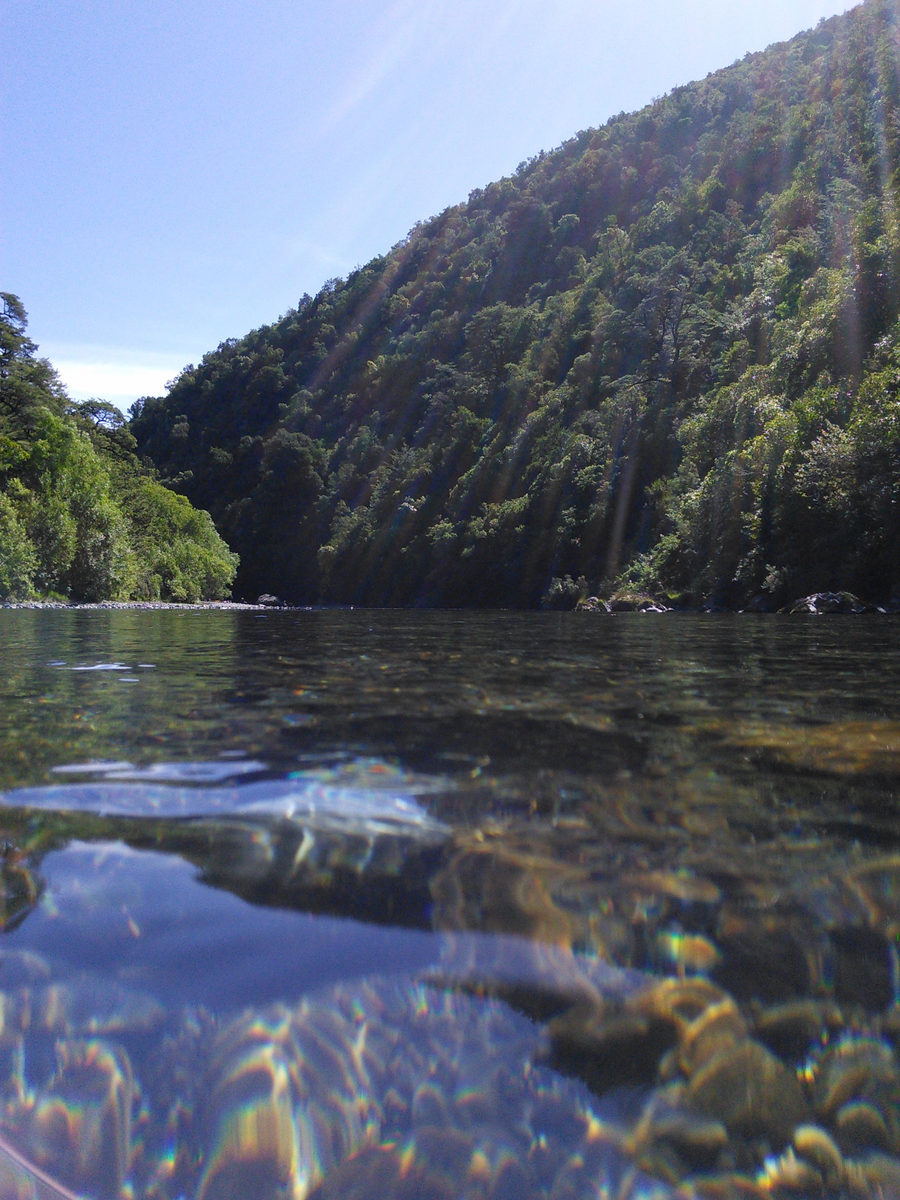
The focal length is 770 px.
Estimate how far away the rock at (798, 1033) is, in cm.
113.3
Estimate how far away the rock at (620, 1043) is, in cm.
108.9
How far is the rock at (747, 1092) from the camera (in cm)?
100.1
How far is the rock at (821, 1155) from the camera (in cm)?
91.5
